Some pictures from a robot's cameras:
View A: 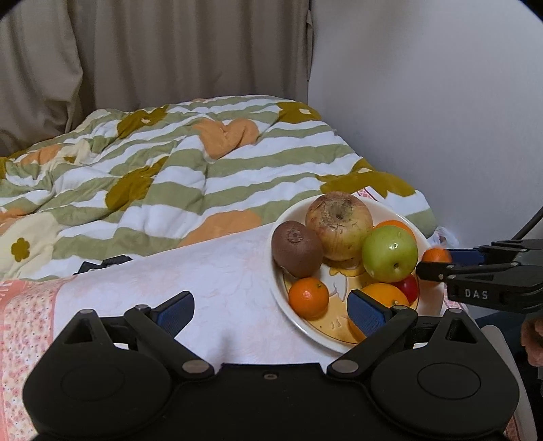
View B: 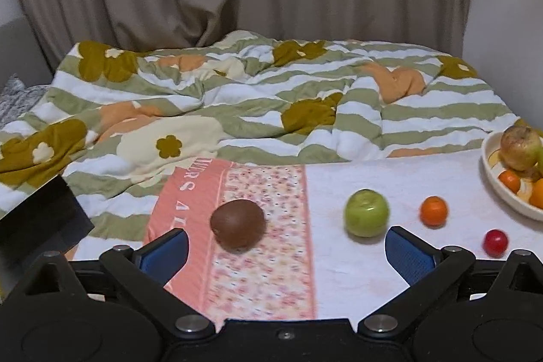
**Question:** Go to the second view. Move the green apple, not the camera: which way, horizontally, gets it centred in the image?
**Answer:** Left

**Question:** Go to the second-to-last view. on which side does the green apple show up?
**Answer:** Right

